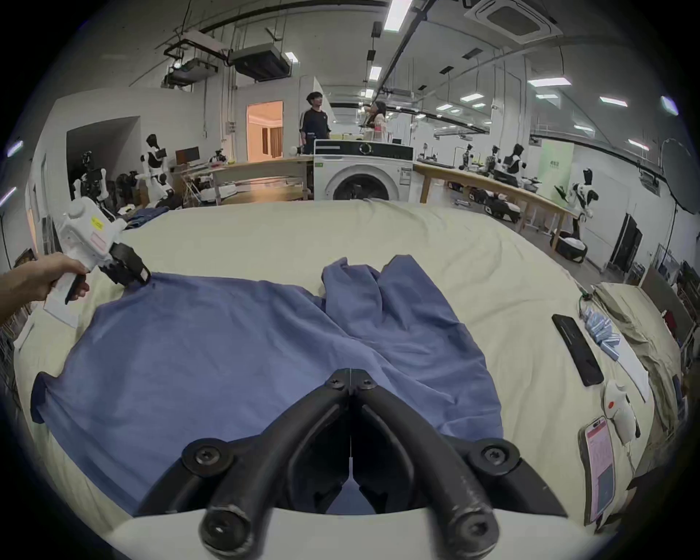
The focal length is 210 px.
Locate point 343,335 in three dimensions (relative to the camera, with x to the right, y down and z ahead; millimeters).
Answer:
(-7, 63, 227)

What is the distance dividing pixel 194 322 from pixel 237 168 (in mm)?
1325

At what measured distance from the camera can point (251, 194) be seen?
1.602 metres

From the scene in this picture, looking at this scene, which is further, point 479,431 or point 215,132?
point 215,132

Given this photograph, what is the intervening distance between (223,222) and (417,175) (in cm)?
116.9

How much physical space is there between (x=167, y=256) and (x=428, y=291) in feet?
1.921

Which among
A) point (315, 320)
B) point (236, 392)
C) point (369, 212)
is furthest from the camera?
point (369, 212)

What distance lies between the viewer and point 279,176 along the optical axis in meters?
1.260

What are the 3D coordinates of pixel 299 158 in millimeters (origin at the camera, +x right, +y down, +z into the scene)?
(-318, -767, 1135)

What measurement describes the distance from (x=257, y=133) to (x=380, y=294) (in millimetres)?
7320

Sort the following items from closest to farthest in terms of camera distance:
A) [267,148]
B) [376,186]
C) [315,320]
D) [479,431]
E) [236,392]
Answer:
[479,431] → [236,392] → [315,320] → [376,186] → [267,148]

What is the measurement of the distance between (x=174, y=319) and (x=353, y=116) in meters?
8.339

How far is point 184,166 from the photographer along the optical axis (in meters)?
3.208

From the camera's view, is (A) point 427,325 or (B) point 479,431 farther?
(A) point 427,325

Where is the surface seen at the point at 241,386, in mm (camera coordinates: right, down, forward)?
(-109, 107, 173)

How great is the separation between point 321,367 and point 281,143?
6.626m

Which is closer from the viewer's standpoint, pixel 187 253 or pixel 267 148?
pixel 187 253

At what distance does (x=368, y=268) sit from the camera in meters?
0.298

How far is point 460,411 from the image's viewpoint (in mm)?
157

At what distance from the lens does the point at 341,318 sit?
24.5cm

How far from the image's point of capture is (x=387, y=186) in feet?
3.793

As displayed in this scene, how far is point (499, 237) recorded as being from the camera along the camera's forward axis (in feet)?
1.925

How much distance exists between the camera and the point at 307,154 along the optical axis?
2.193 meters
